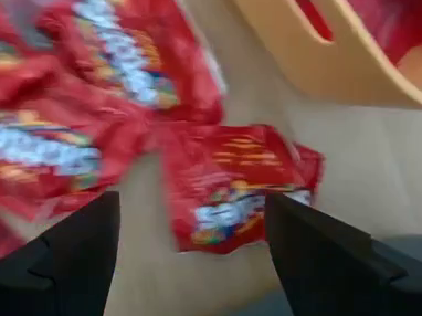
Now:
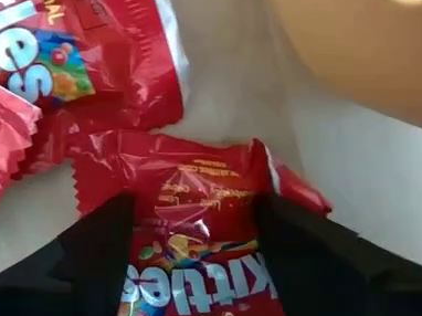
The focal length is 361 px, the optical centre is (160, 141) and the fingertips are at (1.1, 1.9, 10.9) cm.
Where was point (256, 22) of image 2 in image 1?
[262, 63]
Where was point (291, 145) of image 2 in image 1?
[289, 131]
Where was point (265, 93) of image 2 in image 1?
[271, 101]
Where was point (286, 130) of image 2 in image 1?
[285, 122]
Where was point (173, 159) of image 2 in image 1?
[224, 137]
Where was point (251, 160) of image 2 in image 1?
[267, 137]
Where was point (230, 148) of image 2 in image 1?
[254, 130]
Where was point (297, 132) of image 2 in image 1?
[292, 123]
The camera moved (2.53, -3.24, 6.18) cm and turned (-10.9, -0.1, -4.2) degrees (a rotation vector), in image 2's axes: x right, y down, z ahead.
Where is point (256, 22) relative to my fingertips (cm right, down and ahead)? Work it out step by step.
Same point in image 1: (262, 63)
Lens distortion: small
Without the rotation = (262, 63) rotated by (10.9, 0.1, 4.2) degrees = (277, -4)
Shift in y = -4 − 22 = -26 px
Pixels from centre = -4 − 141 = -145 px
Depth = (focal length × move down − pixels from centre × move ahead) ÷ shift = (361 × (-3.24) − (-145) × 6.18) ÷ (-26) = (-1169.64 − (-896.1)) ÷ (-26) = -273.54 ÷ (-26) = 10.5 cm
Right of the camera = (x − centre x) × depth ÷ focal length = (256 − 160) × 10.5 ÷ 361 = 2.8 cm
Down from the camera = (y − centre y) × depth ÷ focal length = (22 − 141) × 10.5 ÷ 361 = -3.5 cm
Offset = (right, down, depth) − fingertips = (2.8, -3.5, 10.5) − (1.1, 1.9, 10.9) = (1.7, -5.4, -0.4) cm
Would the fingertips close on that exact spot? no
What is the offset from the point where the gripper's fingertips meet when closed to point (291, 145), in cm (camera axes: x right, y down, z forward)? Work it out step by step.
Same point in image 1: (289, 131)
Lens distortion: small
Without the rotation = (289, 131) rotated by (10.9, 0.1, 4.2) degrees = (295, 71)
Shift in y = 71 − 145 = -74 px
Pixels from centre = 71 − 141 = -70 px
Depth = (focal length × move down − pixels from centre × move ahead) ÷ shift = (361 × (-3.24) − (-70) × 6.18) ÷ (-74) = (-1169.64 − (-432.6)) ÷ (-74) = -737.04 ÷ (-74) = 10.0 cm
Right of the camera = (x − centre x) × depth ÷ focal length = (291 − 160) × 10.0 ÷ 361 = 3.6 cm
Down from the camera = (y − centre y) × depth ÷ focal length = (145 − 141) × 10.0 ÷ 361 = 0.1 cm
Offset = (right, down, depth) − fingertips = (3.6, 0.1, 10.0) − (1.1, 1.9, 10.9) = (2.5, -1.8, -0.9) cm
Would the fingertips close on that exact spot? no
